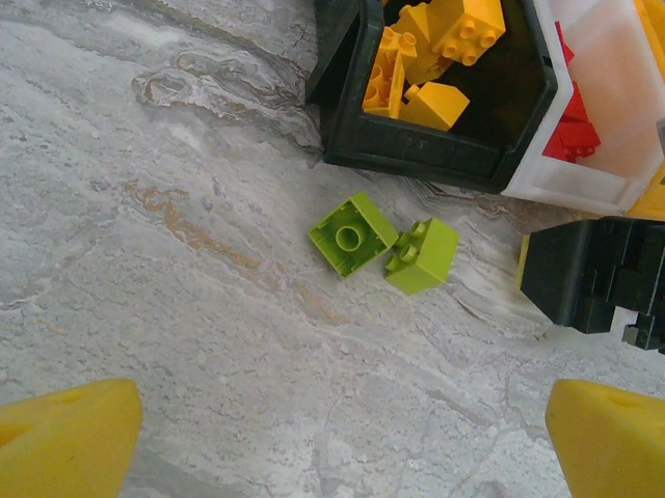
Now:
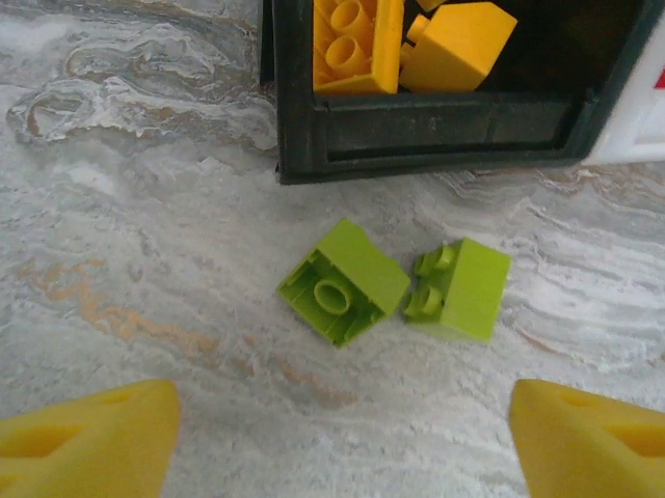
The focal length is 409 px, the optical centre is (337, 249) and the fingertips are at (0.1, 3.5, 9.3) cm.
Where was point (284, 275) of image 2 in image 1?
[308, 228]
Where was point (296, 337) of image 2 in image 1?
[312, 272]
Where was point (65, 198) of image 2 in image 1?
[165, 145]
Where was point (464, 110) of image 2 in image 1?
[440, 140]
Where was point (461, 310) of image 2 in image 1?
[430, 257]
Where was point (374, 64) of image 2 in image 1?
[390, 103]
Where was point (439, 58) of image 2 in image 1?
[423, 111]
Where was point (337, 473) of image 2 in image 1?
[332, 370]
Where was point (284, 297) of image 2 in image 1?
[312, 238]
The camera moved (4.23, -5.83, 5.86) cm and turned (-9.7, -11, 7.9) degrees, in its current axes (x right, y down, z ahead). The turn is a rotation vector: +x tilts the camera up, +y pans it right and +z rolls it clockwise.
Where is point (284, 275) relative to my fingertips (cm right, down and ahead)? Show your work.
In image 1: (308, 228)
Lens distortion: small
Without the rotation = (308, 228) rotated by (9.7, 11, -7.9) degrees = (379, 156)
Shift in y = 156 - 275 = -119 px
Pixels from centre = 156 - 249 = -93 px
Depth = (focal length * move down - pixels from centre * move ahead) / shift = (409 * (-5.83) - (-93) * 5.86) / (-119) = (-2384.47 - (-544.98)) / (-119) = -1839.49 / (-119) = 15.5 cm
Right of the camera = (x - centre x) * depth / focal length = (284 - 337) * 15.5 / 409 = -2.0 cm
Down from the camera = (y - centre y) * depth / focal length = (275 - 249) * 15.5 / 409 = 1.0 cm
From the fingertips = (right, down, depth) - fingertips = (-2.0, 1.0, 15.5) - (0.1, 3.5, 9.3) = (-2.1, -2.5, 6.2) cm
If I closed now, would that point be between the fingertips? no
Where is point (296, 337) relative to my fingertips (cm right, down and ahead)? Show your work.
In image 1: (312, 272)
Lens distortion: small
Without the rotation = (312, 272) rotated by (9.7, 11, -7.9) degrees = (389, 200)
Shift in y = 200 - 337 = -137 px
Pixels from centre = 200 - 249 = -49 px
Depth = (focal length * move down - pixels from centre * move ahead) / shift = (409 * (-5.83) - (-49) * 5.86) / (-137) = (-2384.47 - (-287.14)) / (-137) = -2097.33 / (-137) = 15.3 cm
Right of the camera = (x - centre x) * depth / focal length = (296 - 337) * 15.3 / 409 = -1.5 cm
Down from the camera = (y - centre y) * depth / focal length = (337 - 249) * 15.3 / 409 = 3.3 cm
From the fingertips = (right, down, depth) - fingertips = (-1.5, 3.3, 15.3) - (0.1, 3.5, 9.3) = (-1.6, -0.2, 6.0) cm
If I closed now, would that point be between the fingertips? no
